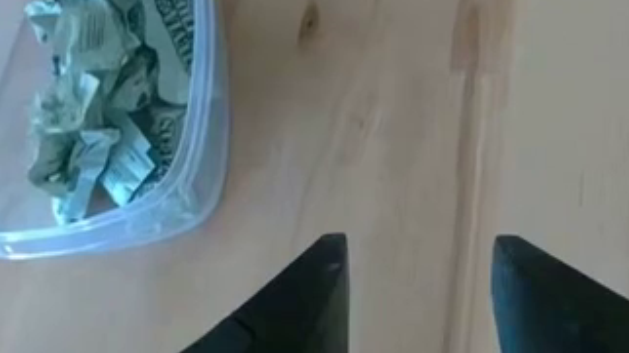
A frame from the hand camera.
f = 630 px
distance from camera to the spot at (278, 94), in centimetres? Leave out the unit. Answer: 25.7
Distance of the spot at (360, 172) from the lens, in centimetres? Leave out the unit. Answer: 23.6
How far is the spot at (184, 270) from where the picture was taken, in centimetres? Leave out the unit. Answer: 23.9
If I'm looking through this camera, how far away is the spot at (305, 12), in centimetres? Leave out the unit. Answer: 26.9
